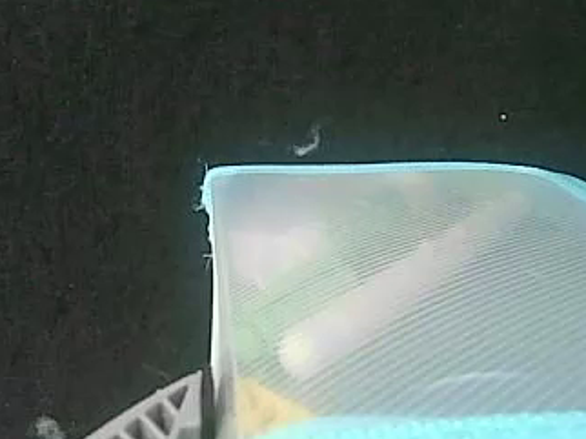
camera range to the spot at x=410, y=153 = 29.2 centimetres.
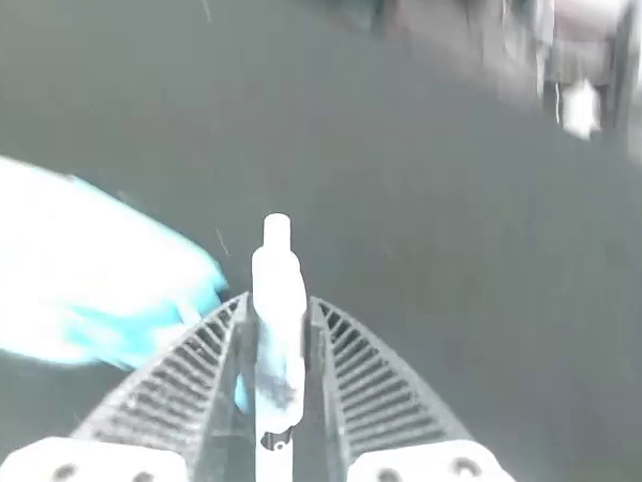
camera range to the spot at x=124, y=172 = 35.5 centimetres.
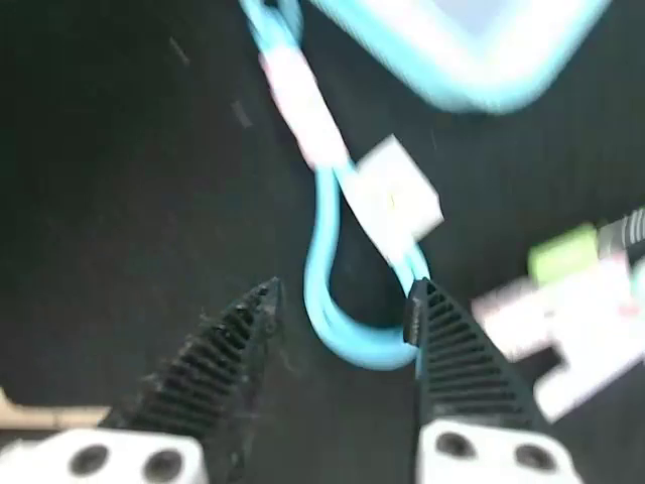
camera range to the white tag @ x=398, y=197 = 17.8 centimetres.
